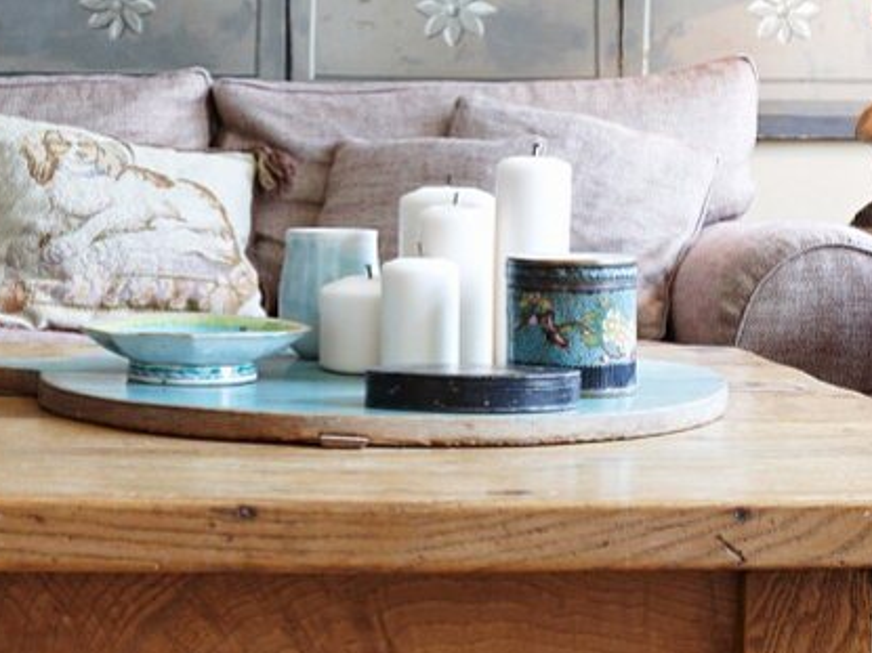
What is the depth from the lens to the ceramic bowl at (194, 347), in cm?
143.7
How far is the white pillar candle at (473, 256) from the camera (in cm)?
145.9
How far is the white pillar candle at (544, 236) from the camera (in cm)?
148.5
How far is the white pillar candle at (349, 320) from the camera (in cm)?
148.0
